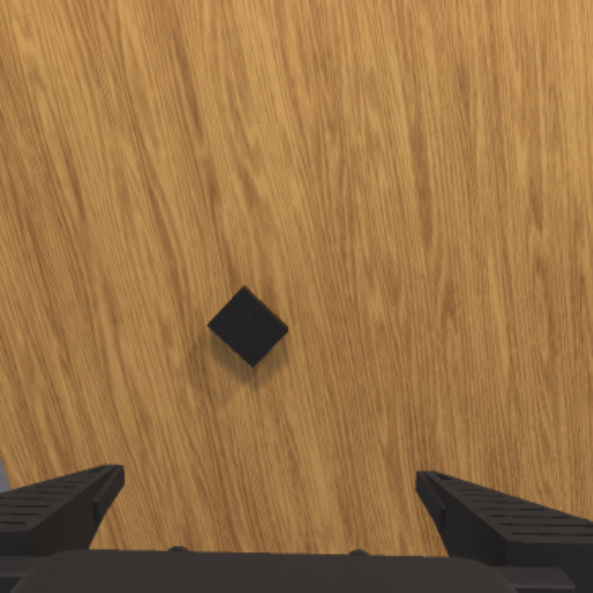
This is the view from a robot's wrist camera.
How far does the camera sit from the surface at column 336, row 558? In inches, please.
~3.1 in
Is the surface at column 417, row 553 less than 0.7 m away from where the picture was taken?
yes
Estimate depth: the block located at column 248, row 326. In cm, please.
~35.5 cm
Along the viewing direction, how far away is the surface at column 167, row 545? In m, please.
~0.394 m
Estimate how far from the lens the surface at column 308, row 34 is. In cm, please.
~35.8 cm
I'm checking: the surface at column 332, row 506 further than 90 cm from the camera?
no
